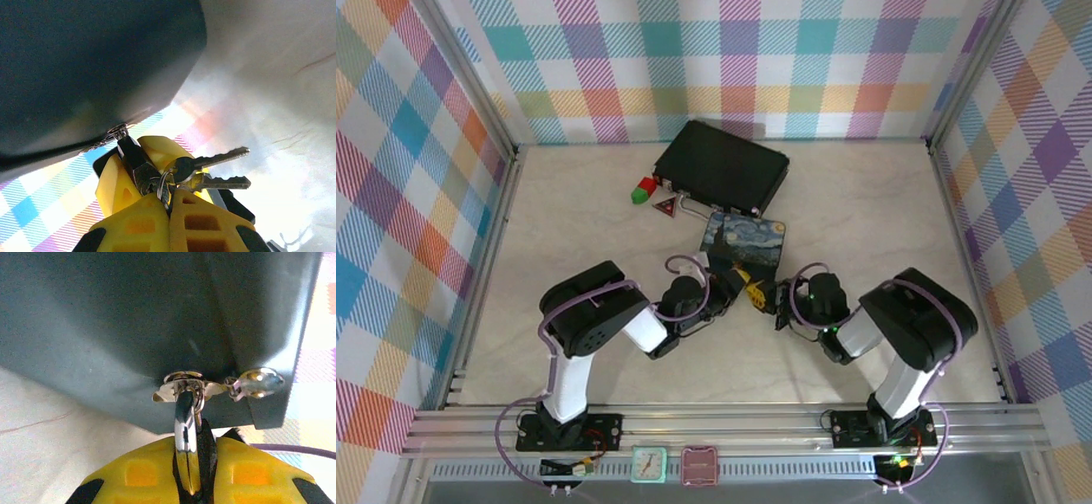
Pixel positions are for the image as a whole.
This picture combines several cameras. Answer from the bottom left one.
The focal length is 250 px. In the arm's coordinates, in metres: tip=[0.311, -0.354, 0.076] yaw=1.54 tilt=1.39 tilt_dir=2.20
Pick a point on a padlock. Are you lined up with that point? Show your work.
Padlock: at (186, 424)
Going straight down, the gripper lands at: (67, 447)
Offset right in the picture ≈ -0.026 m (as if seen from straight overhead; perspective puts the point's pixel right of the landing spot)
Offset up in the picture ≈ 0.012 m
Picture right, in the arm's axes = (cos(yaw), sin(yaw)) = (cos(1.54), sin(1.54)) = (0.031, 1.000)
Picture up, in the arm's axes = (-sin(yaw), cos(yaw)) = (-1.000, 0.031)
Move = offset right × picture right + offset up × picture up = -0.026 × (0.031, 1.000) + 0.012 × (-1.000, 0.031) = (-0.013, -0.026) m
New position = tip + move = (0.311, -0.354) + (-0.013, -0.026) = (0.298, -0.380) m
Length of the move = √((-0.013)² + (-0.026)²) = 0.029 m
Lined up (within 0.02 m)? 0.029 ≥ 0.02, so no
